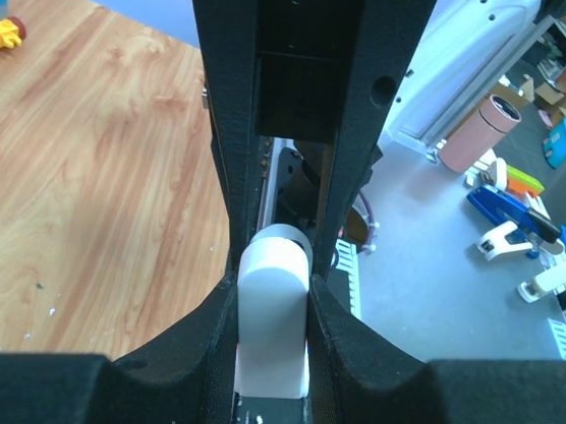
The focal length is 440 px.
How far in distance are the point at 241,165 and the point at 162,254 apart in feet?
1.006

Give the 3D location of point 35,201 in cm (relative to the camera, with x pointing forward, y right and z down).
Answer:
(40.6, -23.2, -0.9)

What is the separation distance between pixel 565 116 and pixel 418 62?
4.264 m

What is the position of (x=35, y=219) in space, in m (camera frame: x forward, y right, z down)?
(0.395, -0.227, 0.007)

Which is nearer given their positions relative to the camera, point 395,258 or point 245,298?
point 245,298

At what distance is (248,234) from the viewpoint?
0.159 m

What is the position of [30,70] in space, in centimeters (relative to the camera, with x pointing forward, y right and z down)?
(50.5, -29.4, -16.4)

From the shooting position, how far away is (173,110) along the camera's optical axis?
574 mm

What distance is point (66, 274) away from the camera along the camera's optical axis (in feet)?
1.238

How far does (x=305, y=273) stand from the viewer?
13.0 cm

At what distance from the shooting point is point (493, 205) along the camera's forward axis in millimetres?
751

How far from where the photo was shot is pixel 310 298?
0.121 metres

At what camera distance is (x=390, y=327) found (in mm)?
506

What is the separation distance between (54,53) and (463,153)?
661 mm

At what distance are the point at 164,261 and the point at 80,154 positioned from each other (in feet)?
0.502

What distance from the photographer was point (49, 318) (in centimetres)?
34.8

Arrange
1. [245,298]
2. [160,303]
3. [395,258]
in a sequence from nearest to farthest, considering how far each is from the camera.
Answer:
[245,298], [160,303], [395,258]

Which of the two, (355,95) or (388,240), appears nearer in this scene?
(355,95)

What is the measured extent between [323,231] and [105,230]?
0.323 meters

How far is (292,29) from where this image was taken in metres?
0.153

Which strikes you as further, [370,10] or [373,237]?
[373,237]

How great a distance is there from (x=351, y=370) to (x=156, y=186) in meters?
0.444

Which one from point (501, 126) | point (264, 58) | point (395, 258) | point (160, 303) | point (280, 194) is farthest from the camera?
point (501, 126)
